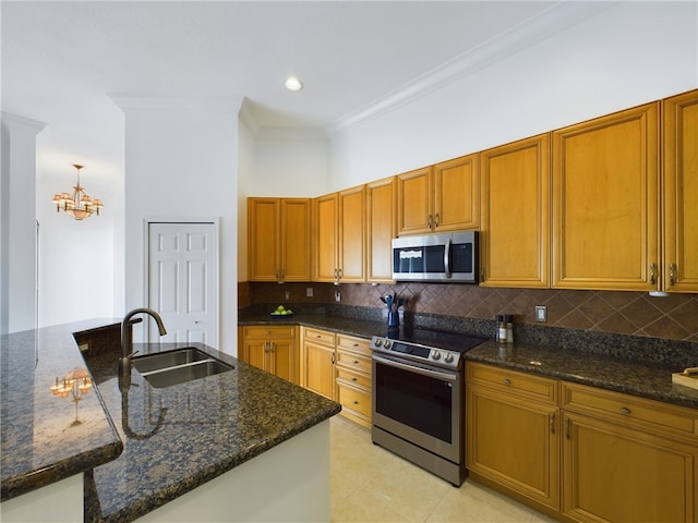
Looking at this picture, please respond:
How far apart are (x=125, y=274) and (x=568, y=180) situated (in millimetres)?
3996

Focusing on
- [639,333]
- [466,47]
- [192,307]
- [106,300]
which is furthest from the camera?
[106,300]

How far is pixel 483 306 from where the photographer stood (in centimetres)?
266

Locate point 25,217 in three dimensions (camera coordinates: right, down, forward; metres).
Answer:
(-3.82, -0.52, 3.63)

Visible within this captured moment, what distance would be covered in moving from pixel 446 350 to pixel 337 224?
184 centimetres

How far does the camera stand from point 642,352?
1.94 metres

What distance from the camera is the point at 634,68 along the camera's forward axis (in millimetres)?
1984

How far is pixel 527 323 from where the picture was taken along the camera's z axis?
7.91 feet

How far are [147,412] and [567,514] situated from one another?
228 centimetres

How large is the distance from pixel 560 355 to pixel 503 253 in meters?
0.77

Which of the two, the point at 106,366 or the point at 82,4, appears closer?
the point at 106,366

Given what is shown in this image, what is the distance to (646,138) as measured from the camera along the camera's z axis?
1704 mm

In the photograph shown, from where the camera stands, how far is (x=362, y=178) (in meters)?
3.68

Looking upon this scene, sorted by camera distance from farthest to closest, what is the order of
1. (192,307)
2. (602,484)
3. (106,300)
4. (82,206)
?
(106,300) > (82,206) > (192,307) > (602,484)

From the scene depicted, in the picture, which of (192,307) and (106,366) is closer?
(106,366)

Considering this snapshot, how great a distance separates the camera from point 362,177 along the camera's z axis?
3.68m

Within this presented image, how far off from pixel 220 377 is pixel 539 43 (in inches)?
126

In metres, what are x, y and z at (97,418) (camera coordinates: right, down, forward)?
(-0.59, 0.37, 0.72)

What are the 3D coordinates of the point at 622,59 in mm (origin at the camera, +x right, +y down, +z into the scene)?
(1802, -1334, 2027)

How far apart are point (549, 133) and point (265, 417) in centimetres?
236

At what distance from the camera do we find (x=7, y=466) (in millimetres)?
532

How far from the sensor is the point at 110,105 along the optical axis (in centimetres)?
340

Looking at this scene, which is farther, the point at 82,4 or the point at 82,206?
the point at 82,206
